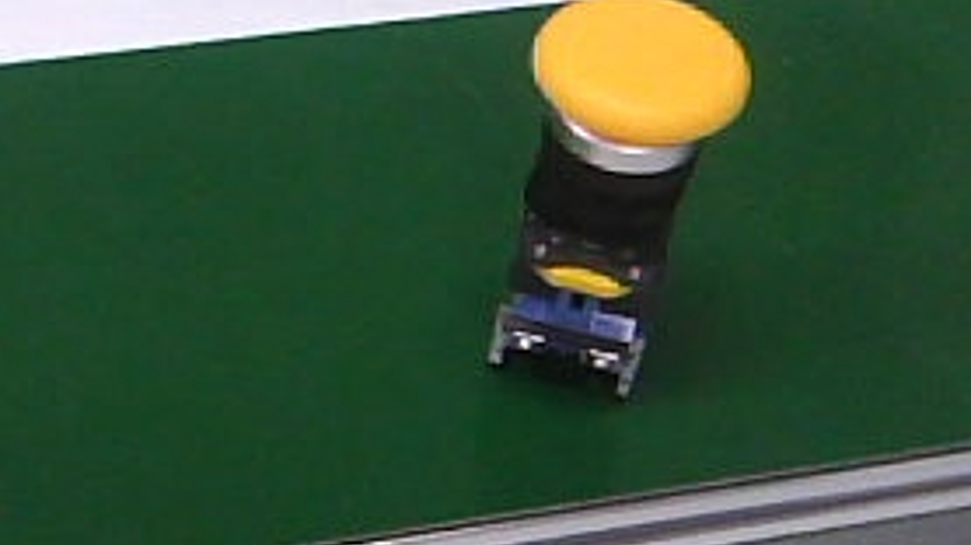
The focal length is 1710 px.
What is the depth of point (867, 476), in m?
0.34
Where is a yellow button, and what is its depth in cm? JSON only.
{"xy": [644, 71], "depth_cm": 29.9}
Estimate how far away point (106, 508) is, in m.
0.33
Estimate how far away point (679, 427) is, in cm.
34.5
